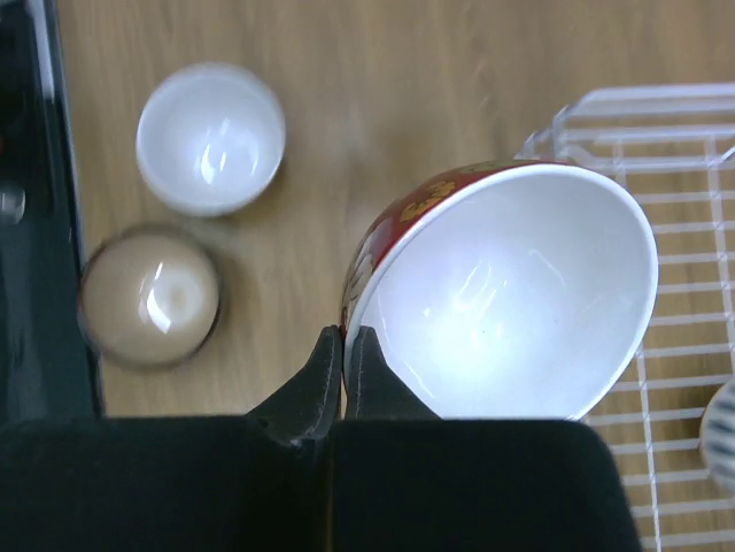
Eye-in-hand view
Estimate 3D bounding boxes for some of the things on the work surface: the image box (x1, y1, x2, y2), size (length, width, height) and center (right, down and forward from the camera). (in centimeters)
1. brown bowl: [78, 224, 223, 368]; [11.6, 10.2, 5.8]; [-17.8, 2.0, 38.3] cm
2. white bowl: [137, 63, 286, 216]; [14.4, 11.0, 7.0]; [-12.5, -11.9, 38.9] cm

